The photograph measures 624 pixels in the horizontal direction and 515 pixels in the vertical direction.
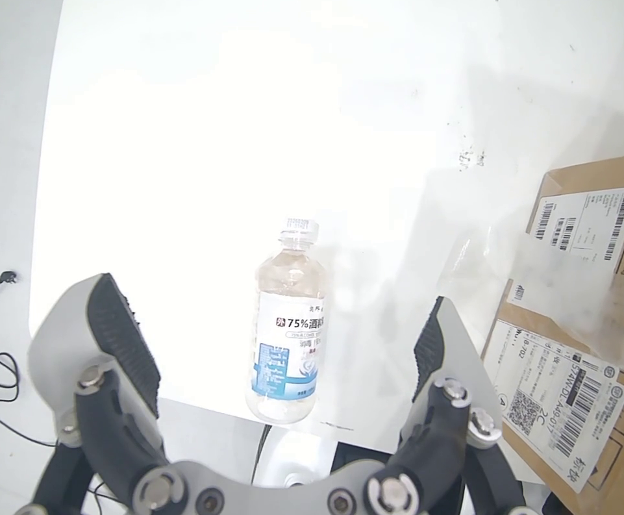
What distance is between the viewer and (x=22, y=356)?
2.995 ft

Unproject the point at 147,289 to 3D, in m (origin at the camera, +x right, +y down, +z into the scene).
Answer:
(-0.173, 0.033, 0.308)

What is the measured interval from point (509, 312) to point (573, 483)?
0.502 ft

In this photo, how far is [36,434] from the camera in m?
0.931

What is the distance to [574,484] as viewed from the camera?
7.65 inches

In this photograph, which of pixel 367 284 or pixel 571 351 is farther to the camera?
pixel 367 284

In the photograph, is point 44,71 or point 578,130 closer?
point 578,130

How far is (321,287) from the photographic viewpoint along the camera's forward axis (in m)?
0.265

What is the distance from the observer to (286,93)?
0.296 metres

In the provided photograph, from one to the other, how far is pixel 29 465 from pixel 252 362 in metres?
1.387

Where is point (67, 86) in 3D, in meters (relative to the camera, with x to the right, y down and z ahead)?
(-0.243, -0.173, 0.290)

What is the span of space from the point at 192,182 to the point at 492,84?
0.291 m

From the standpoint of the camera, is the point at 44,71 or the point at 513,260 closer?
the point at 513,260

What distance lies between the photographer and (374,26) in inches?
11.56

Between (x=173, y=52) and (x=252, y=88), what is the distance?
84 millimetres

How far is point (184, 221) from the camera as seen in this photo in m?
0.304

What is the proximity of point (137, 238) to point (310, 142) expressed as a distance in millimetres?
197

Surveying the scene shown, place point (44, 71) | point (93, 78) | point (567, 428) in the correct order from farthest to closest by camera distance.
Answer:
point (44, 71) > point (93, 78) > point (567, 428)

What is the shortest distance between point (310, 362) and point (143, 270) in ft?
0.645

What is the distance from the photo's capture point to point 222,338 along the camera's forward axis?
0.314 meters

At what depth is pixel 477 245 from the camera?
314mm

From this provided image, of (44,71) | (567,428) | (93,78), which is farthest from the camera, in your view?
(44,71)

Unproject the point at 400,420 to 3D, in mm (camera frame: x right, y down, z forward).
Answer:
(96, 176, 329)
